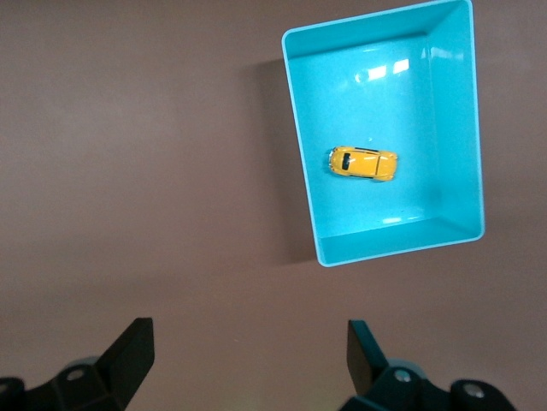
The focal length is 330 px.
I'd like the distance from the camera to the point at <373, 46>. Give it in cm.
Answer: That's 51.3 cm.
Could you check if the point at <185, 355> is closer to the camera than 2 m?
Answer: yep
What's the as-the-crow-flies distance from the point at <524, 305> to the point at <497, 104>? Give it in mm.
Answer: Somewhere around 372 mm.
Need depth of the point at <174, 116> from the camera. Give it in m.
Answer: The point at <174, 116> sits about 0.528 m away.
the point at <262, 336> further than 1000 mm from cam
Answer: nope
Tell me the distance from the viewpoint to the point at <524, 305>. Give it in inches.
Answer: It's roughly 24.0 in from the lens.
